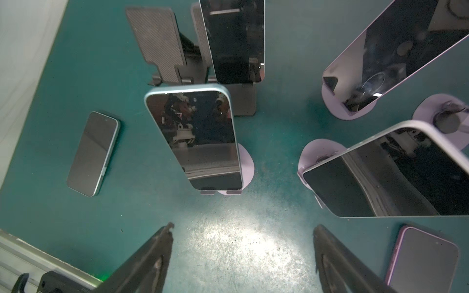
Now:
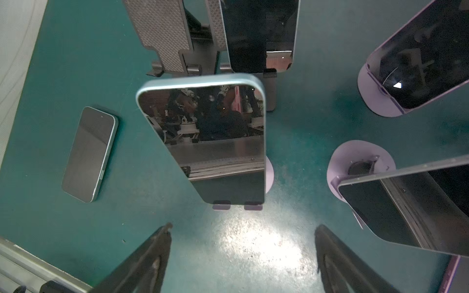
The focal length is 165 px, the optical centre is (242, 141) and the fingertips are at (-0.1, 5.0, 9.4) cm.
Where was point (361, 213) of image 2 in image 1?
[320, 195]
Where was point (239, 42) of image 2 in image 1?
[224, 59]
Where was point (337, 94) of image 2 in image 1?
[305, 101]
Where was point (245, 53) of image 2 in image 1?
[228, 68]
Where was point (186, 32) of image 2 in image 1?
[181, 52]
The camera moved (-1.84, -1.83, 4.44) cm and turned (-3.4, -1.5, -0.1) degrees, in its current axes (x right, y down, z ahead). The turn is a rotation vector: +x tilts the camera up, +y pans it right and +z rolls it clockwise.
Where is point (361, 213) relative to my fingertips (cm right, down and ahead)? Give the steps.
Match in image 1: (320, 195)
Lens distortion: small
Corrected for the turn = (320, 195) rotated by (3.4, 1.5, 0.1) degrees = (324, 185)
Disparity in x = 324 - 361 = -37 px
Pixels from centre = 324 - 242 = 82 px
Depth = (focal length * move right - pixels from centre * move ahead) / disparity = (165 * (-1.84) - 82 * 4.44) / (-37) = (-303.6 - 364.08) / (-37) = -667.68 / (-37) = 18.0 cm
Right of the camera: about 13.0 cm
Down from the camera: about 7.5 cm
Offset = (right, down, depth) - fingertips = (13.0, 7.5, 18.0) - (-0.1, 5.0, 9.4) = (13.1, 2.5, 8.6) cm
If I closed now, would that point be between the fingertips? no
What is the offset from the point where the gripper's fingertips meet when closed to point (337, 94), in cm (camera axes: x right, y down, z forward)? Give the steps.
Match in image 1: (305, 101)
Lens distortion: small
Corrected for the turn = (305, 101) rotated by (3.4, 1.5, 0.1) degrees = (311, 90)
Disparity in x = 311 - 337 = -26 px
Pixels from centre = 311 - 242 = 69 px
Depth = (focal length * move right - pixels from centre * move ahead) / disparity = (165 * (-1.84) - 69 * 4.44) / (-26) = (-303.6 - 306.36) / (-26) = -609.96 / (-26) = 23.5 cm
Right of the camera: about 13.5 cm
Down from the camera: about -6.3 cm
Offset = (right, down, depth) - fingertips = (13.5, -6.3, 23.5) - (-0.1, 5.0, 9.4) = (13.6, -11.3, 14.1) cm
If I closed now, would that point be between the fingertips? no
